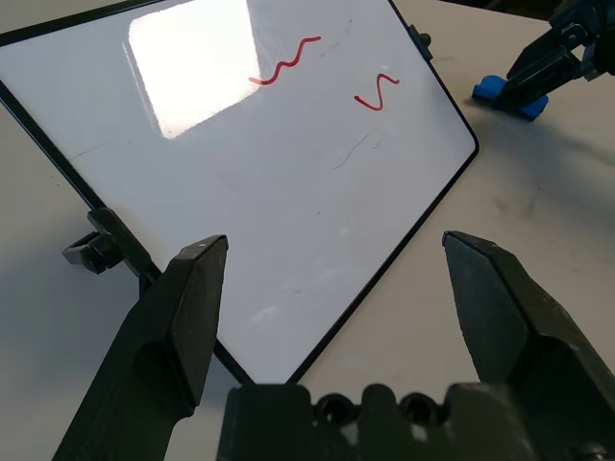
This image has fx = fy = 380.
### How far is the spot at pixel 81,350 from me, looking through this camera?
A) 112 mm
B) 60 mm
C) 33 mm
A)

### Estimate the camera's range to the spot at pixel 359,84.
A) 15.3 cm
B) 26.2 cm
A)

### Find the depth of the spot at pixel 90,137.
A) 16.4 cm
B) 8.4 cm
B)

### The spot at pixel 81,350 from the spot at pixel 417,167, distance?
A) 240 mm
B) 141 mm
B)

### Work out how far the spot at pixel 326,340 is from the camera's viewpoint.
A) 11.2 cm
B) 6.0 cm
A)

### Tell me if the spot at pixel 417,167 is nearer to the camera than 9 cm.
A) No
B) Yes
A)

